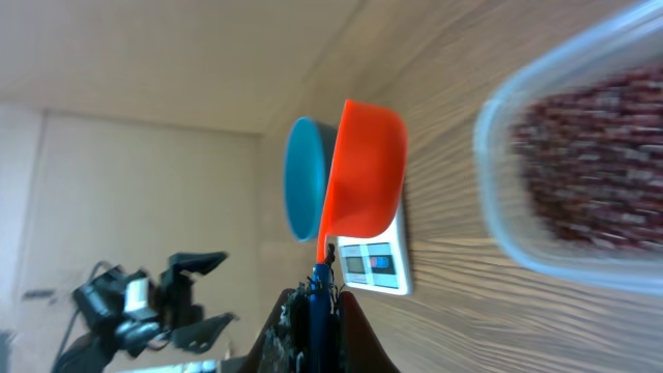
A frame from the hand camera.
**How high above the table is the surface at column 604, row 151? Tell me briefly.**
Its height is 43 millimeters.

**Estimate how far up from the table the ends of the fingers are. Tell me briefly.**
The tips are 210 millimeters up.

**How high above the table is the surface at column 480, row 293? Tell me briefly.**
Its height is 0 millimeters.

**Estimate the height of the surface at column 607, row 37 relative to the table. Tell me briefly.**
It's 73 millimeters up.

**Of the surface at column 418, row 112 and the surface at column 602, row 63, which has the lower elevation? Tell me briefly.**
The surface at column 418, row 112 is lower.

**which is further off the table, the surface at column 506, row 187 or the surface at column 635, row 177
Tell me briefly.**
The surface at column 506, row 187 is higher.

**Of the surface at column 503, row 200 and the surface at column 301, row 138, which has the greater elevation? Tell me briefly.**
It's the surface at column 301, row 138.

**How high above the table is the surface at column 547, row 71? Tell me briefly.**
Its height is 73 millimeters.

